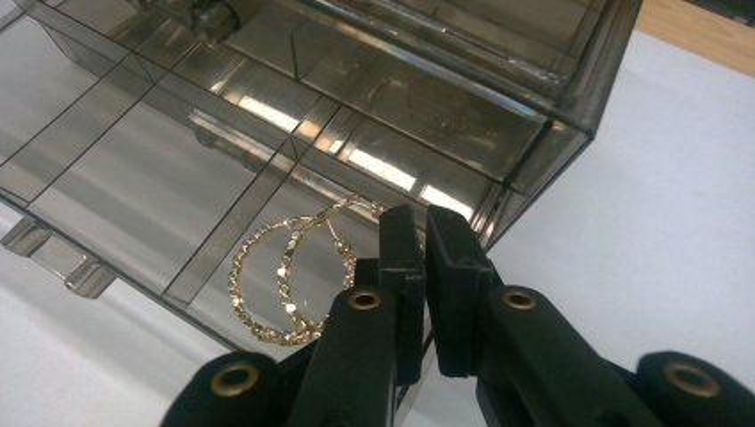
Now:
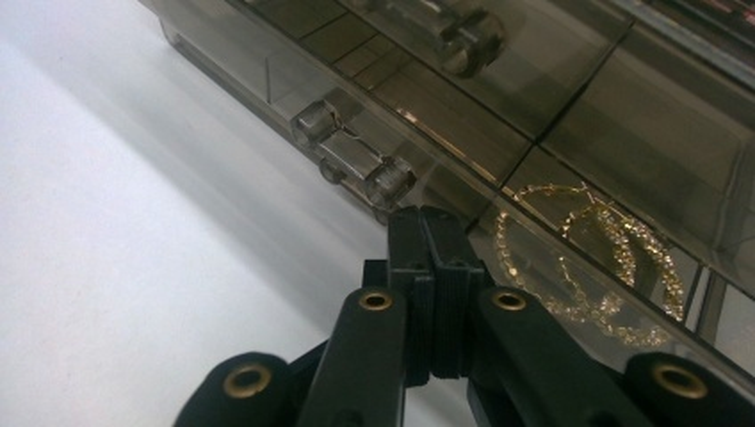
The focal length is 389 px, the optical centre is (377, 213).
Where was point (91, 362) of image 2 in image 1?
[41, 303]
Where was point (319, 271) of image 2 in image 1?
[209, 215]
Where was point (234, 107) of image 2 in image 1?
[132, 103]
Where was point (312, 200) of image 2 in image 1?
[201, 163]
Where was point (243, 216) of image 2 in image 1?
[146, 185]
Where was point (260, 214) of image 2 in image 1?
[160, 181]
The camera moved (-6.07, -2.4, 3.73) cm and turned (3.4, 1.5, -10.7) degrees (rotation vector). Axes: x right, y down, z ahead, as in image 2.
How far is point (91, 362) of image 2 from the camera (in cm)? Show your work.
Match in image 1: (41, 303)
Lens distortion: small
Without the rotation = (41, 303) rotated by (-3.4, -1.5, 10.7) degrees = (5, 262)
Parallax in y = 262 − 362 = -100 px
Pixels from centre = 262 − 213 = 49 px
Depth = (focal length × move down − pixels from centre × move ahead) ÷ parallax = (389 × (-2.4) − 49 × 3.73) ÷ (-100) = (-933.6 − 182.77) ÷ (-100) = -1116.37 ÷ (-100) = 11.2 cm
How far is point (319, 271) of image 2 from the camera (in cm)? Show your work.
Match in image 1: (209, 215)
Lens distortion: small
Without the rotation = (209, 215) rotated by (-3.4, -1.5, 10.7) degrees = (197, 206)
Parallax in x = 197 − 319 = -122 px
Pixels from centre = 197 − 377 = -180 px
Depth = (focal length × move right − pixels from centre × move ahead) ÷ parallax = (389 × (-6.07) − (-180) × 3.73) ÷ (-122) = (-2361.23 − (-671.4)) ÷ (-122) = -1689.83 ÷ (-122) = 13.9 cm
